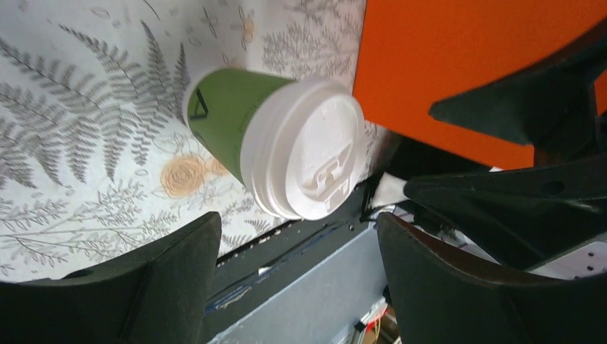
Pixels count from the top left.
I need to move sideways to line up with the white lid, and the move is 2 mm right.
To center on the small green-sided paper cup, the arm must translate left.
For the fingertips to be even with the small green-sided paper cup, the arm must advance 84 mm.
